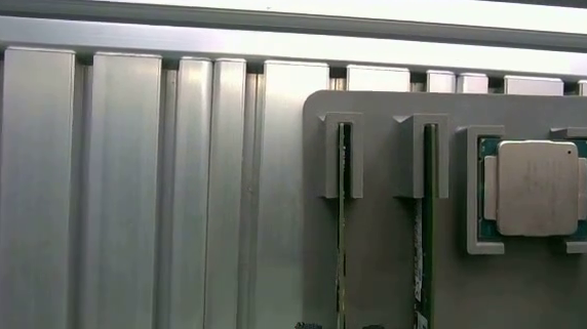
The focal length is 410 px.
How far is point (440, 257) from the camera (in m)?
0.190
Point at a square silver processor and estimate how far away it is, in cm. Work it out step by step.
Location: (536, 169)
Opposite edges: (537, 140), (537, 236)
Size in the image = 236 - 140 = 96 px
Real size ≈ 4.3 cm
Distance from the camera = focal length × real size / size in the image = 410 × 4.3 / 96 = 18.4 cm
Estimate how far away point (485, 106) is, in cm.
19.4
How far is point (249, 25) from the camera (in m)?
0.196
